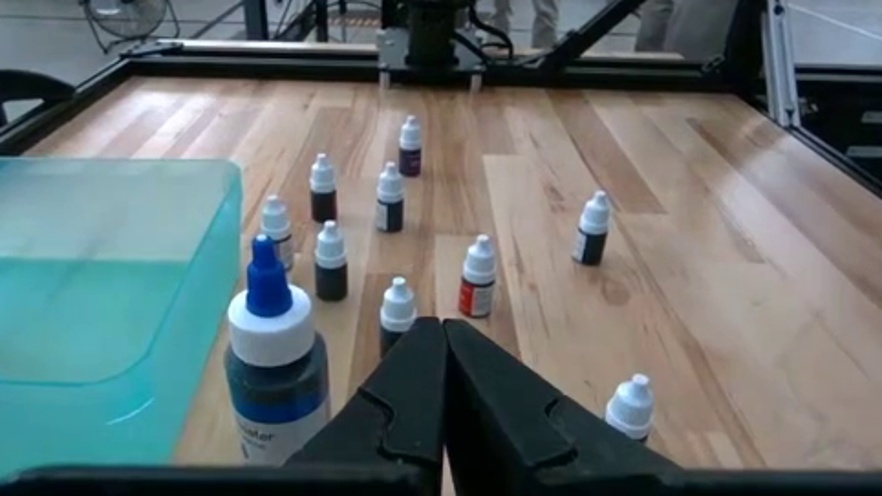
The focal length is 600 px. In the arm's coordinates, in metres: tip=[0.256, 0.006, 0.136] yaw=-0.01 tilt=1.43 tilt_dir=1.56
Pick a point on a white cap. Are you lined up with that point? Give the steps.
White cap: pixel (630, 407)
Going straight down, the gripper lands: below the picture
Offset right in the picture: about 0.082 m
Offset up in the picture: about 0.091 m
Picture right, in the arm's axes = (cos(yaw), sin(yaw)) = (cos(-0.01), sin(-0.01)) = (1.000, -0.010)
Picture up, in the arm's axes = (-sin(yaw), cos(yaw)) = (0.010, 1.000)
Move = offset right * picture right + offset up * picture up = 0.082 * (1.000, -0.010) + 0.091 * (0.010, 1.000) = (0.083, 0.090) m
Target = tip + move = (0.256, 0.006) + (0.083, 0.090) = (0.339, 0.096) m
Length of the move = sqrt(0.083^2 + 0.090^2) = 0.122 m
Lined up (within 0.02 m)? 0.122 >= 0.02, so no
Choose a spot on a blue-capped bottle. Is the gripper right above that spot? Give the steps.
Blue-capped bottle: pixel (275, 359)
Going straight down, the gripper lands: below the picture
Offset right in the picture: about -0.048 m
Offset up in the picture: about 0.059 m
Picture right, in the arm's axes = (cos(yaw), sin(yaw)) = (cos(-0.01), sin(-0.01)) = (1.000, -0.010)
Picture up, in the arm's axes = (-sin(yaw), cos(yaw)) = (0.010, 1.000)
Move = offset right * picture right + offset up * picture up = -0.048 * (1.000, -0.010) + 0.059 * (0.010, 1.000) = (-0.047, 0.059) m
Target = tip + move = (0.256, 0.006) + (-0.047, 0.059) = (0.209, 0.065) m
Length of the move = sqrt((-0.047)^2 + 0.059^2) = 0.075 m
Lined up (within 0.02 m)? 0.075 >= 0.02, so no
